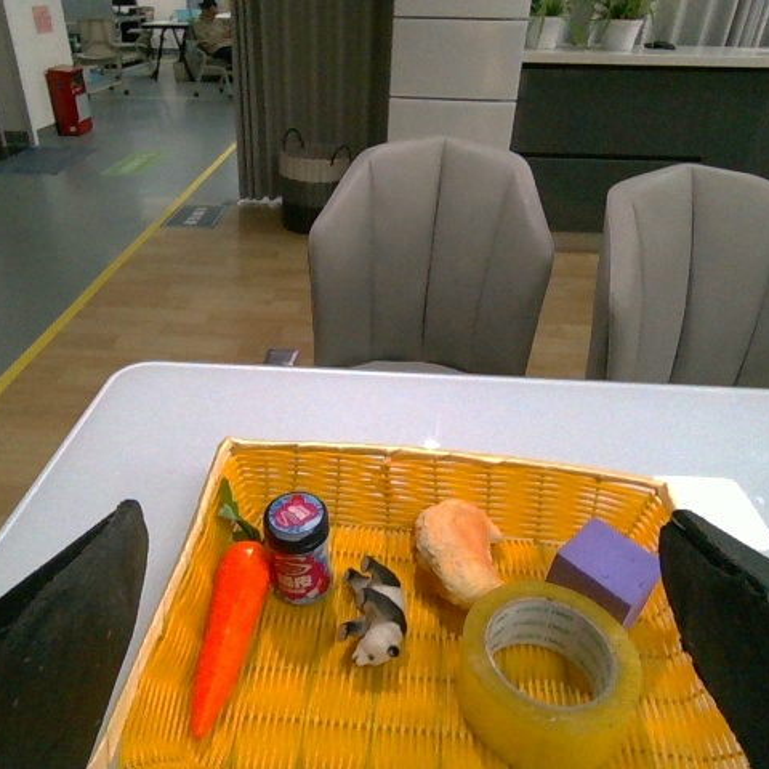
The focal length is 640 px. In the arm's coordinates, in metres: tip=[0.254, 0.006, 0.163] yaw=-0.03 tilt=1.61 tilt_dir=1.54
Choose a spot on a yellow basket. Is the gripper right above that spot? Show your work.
Yellow basket: at (305, 708)
Going straight down, the gripper lands: below the image
Error right in the image ≈ -0.022 m
Error up in the image ≈ 0.192 m
Image right, in the arm's axes = (cos(yaw), sin(yaw)) = (cos(-0.03), sin(-0.03)) = (1.000, -0.030)
Image up, in the arm's axes = (-sin(yaw), cos(yaw)) = (0.030, 1.000)
Move = error right × image right + error up × image up = -0.022 × (1.000, -0.030) + 0.192 × (0.030, 1.000) = (-0.016, 0.193) m
New position = tip + move = (0.254, 0.006) + (-0.016, 0.193) = (0.238, 0.199) m
Distance to move = √((-0.016)² + 0.193²) = 0.194 m
Lined up (within 0.02 m)? 0.194 ≥ 0.02, so no
